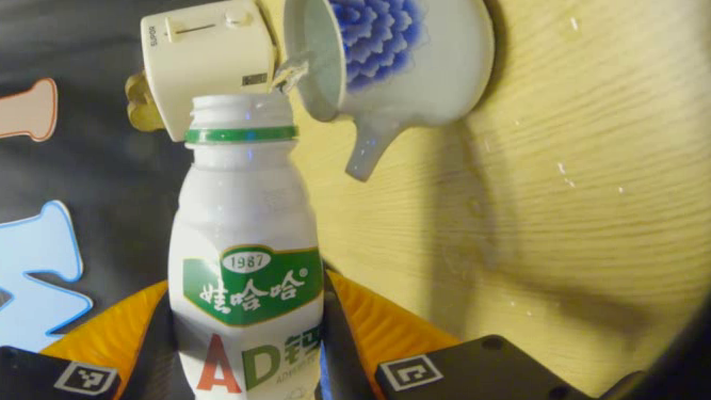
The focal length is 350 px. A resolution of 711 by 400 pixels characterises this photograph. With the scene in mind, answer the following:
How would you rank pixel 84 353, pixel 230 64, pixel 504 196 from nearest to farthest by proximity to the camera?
pixel 84 353
pixel 504 196
pixel 230 64

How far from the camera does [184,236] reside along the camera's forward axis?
0.320 ft

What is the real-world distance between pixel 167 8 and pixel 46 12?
264 mm

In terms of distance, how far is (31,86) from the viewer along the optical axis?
36.1 centimetres

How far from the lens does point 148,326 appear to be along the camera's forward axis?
93mm

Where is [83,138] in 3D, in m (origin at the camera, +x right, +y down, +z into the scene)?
(-0.440, -0.099, 0.412)

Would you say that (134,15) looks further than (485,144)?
Yes

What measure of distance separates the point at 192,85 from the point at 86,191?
11.92 inches

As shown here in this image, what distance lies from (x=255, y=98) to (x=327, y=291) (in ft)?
0.30

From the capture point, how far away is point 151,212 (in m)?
0.46

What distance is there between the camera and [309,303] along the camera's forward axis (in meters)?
0.11

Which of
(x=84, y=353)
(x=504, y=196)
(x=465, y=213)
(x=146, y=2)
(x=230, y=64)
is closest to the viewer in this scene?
(x=84, y=353)

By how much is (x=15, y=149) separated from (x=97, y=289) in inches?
12.60

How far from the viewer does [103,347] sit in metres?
0.07

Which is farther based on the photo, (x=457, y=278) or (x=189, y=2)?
(x=189, y=2)

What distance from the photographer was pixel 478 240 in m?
0.23

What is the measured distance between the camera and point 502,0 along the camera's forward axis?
134 mm

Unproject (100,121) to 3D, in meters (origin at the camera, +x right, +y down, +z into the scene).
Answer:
(-0.416, -0.136, 0.424)

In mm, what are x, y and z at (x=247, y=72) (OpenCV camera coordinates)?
(-113, -157, 327)

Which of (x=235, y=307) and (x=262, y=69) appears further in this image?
(x=262, y=69)

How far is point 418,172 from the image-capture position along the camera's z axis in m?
0.27

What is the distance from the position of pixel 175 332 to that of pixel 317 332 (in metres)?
0.05

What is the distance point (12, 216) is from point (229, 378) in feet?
1.87
